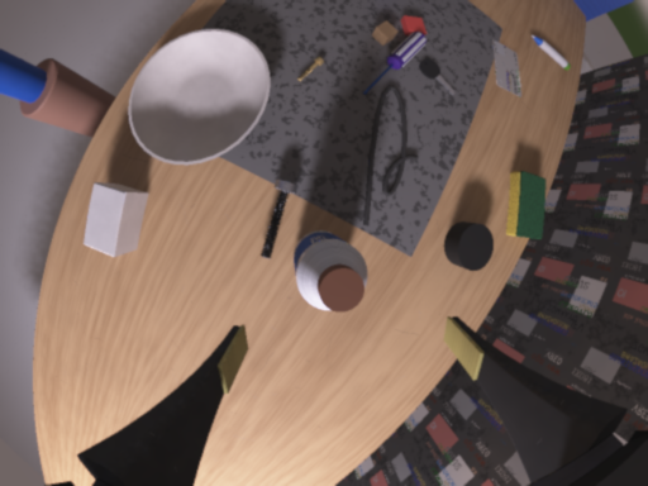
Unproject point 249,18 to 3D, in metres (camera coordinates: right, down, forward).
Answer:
(-0.087, -0.264, 0.240)

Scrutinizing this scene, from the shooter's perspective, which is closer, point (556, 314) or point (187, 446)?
point (187, 446)

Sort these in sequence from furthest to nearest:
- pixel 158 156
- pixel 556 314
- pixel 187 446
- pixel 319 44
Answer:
pixel 556 314
pixel 319 44
pixel 158 156
pixel 187 446

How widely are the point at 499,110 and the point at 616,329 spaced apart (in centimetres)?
38.3

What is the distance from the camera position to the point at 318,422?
324mm

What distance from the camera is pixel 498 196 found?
31.5 cm

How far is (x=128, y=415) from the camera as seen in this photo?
11.24 inches

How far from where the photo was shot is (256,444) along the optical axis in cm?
31.8

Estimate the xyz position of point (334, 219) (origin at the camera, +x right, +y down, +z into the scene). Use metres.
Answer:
(0.011, -0.025, 0.289)

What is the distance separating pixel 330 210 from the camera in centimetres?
28.6

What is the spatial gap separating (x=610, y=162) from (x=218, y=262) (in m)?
0.764

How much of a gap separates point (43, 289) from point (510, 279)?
0.861 m

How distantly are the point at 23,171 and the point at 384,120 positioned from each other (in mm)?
1951

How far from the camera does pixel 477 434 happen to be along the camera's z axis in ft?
1.184

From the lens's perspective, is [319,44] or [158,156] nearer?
[158,156]

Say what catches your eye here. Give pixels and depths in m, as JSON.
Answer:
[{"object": "bottle", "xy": [336, 279], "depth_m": 0.175}, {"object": "cylinder", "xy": [468, 246], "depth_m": 0.282}, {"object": "bolt", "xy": [277, 215], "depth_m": 0.265}, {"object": "bowl", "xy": [199, 96], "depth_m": 0.245}, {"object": "screwdriver", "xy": [403, 55], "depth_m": 0.252}, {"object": "block", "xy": [114, 218], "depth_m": 0.208}]

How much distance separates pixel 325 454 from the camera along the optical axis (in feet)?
1.104

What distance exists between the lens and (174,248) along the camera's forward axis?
269mm
